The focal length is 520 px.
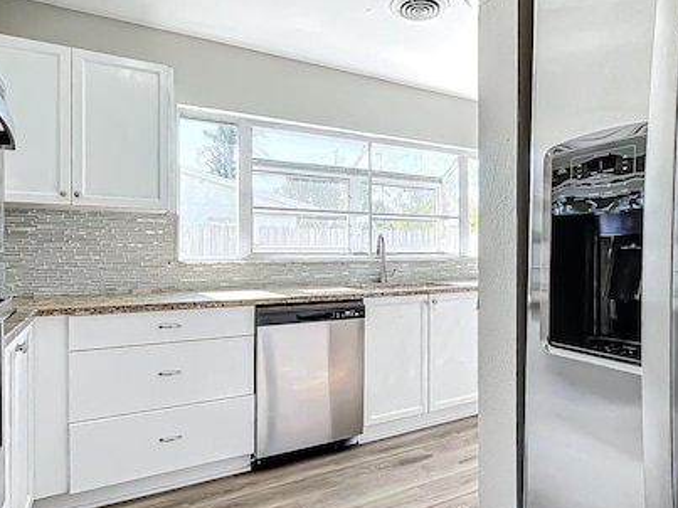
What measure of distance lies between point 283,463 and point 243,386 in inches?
20.8

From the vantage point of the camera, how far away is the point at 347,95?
383 centimetres

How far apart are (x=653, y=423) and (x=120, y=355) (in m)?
2.39

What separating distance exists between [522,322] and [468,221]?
3647 mm

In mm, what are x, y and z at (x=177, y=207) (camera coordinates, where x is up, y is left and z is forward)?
(277, 954, 3283)

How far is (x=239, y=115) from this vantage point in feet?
11.4

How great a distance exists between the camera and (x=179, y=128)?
3.37 metres

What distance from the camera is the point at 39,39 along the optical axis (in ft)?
9.75

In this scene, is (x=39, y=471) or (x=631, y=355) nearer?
(x=631, y=355)

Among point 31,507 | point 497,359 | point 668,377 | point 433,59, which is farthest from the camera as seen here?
point 433,59

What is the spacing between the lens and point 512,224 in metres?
0.92

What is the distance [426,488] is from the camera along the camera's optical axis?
2498 millimetres

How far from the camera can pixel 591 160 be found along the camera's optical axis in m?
0.73

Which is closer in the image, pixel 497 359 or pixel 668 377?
pixel 668 377

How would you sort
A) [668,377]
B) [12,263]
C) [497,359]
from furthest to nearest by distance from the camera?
1. [12,263]
2. [497,359]
3. [668,377]

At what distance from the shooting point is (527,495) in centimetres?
86

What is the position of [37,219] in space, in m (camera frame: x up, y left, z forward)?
(0.18, 1.57, 2.97)

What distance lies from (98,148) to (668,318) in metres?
2.76

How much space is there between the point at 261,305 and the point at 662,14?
7.92 feet

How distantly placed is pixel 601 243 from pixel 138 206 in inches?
101

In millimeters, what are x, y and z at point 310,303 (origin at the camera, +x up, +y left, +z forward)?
(-281, 145, 2938)

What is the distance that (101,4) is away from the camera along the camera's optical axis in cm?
295

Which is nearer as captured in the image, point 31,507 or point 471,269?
point 31,507
